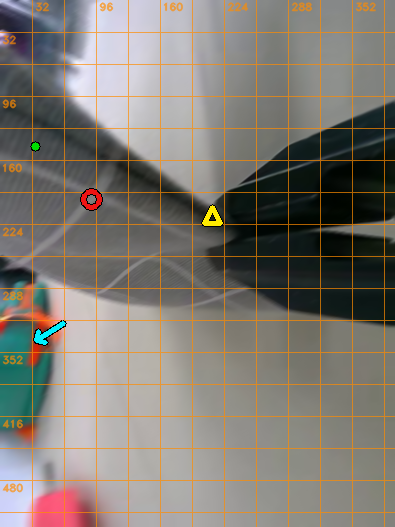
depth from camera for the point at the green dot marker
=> 0.064 metres
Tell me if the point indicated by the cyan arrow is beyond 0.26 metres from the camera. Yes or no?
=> Yes
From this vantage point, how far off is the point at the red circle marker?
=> 0.066 metres
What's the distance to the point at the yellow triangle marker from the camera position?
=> 0.072 metres
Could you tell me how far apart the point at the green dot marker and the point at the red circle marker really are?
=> 0.015 metres
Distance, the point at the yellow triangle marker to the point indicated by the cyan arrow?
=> 0.568 metres
